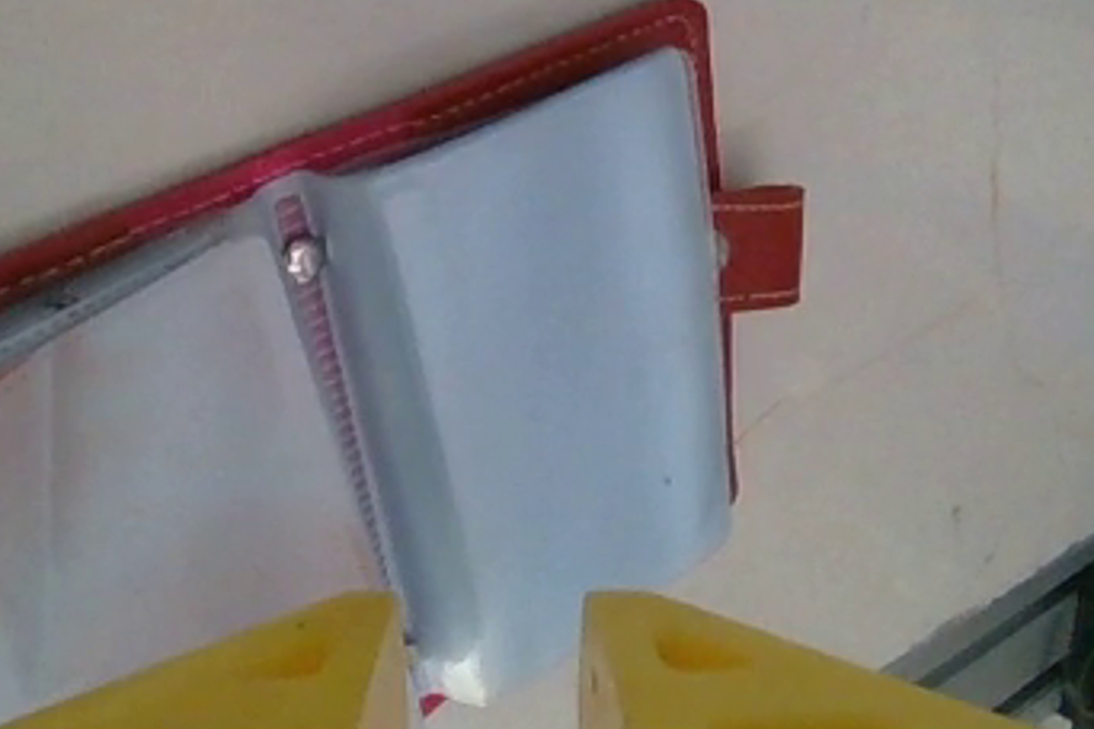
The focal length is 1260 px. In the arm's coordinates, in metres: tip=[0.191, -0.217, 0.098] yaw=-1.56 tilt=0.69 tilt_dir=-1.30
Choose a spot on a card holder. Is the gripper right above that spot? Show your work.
Card holder: pixel (215, 446)
Going straight down, the gripper lands at: (102, 353)
Gap right in the picture ≈ 0.014 m
Gap up in the picture ≈ -0.016 m
Picture right, in the arm's axes = (cos(yaw), sin(yaw)) = (cos(-1.56), sin(-1.56)) = (0.011, -1.000)
Picture up, in the arm's axes = (-sin(yaw), cos(yaw)) = (1.000, 0.011)
Move = gap right × picture right + gap up × picture up = 0.014 × (0.011, -1.000) + (-0.016) × (1.000, 0.011) = (-0.016, -0.014) m
Goal = tip + move = (0.191, -0.217) + (-0.016, -0.014) = (0.175, -0.231) m
Distance to move = √((-0.016)² + (-0.014)²) = 0.021 m
Lined up (within 0.02 m)? 0.021 ≥ 0.02, so no
